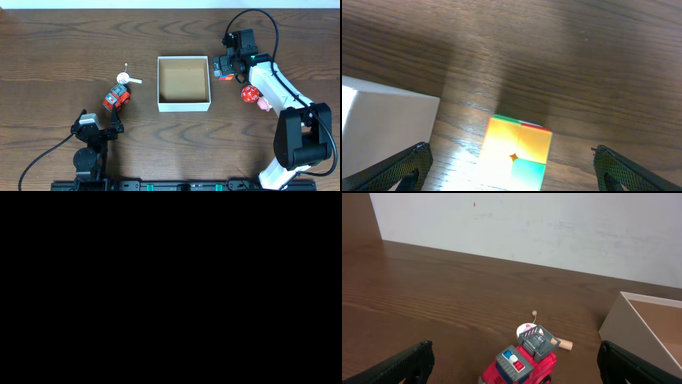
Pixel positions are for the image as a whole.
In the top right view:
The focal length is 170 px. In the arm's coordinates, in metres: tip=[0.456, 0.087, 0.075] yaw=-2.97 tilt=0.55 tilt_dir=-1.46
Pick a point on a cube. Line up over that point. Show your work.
Cube: pixel (517, 151)
Spot straight below the gripper: (508, 146)
Gap right in the image ≈ 0.007 m
Gap up in the image ≈ -0.003 m
Image right, in the arm's axes = (cos(yaw), sin(yaw)) = (cos(-2.97), sin(-2.97)) = (-0.985, -0.171)
Image up, in the arm's axes = (-sin(yaw), cos(yaw)) = (0.171, -0.985)
Move = gap right * image right + gap up * image up = 0.007 * (-0.985, -0.171) + (-0.003) * (0.171, -0.985) = (-0.007, 0.002) m
New position = tip + move = (0.456, 0.087) + (-0.007, 0.002) = (0.449, 0.089) m
Distance to move = sqrt((-0.007)^2 + 0.002^2) = 0.007 m
Lined up before the move (within 0.02 m)? 0.007 < 0.02, so yes
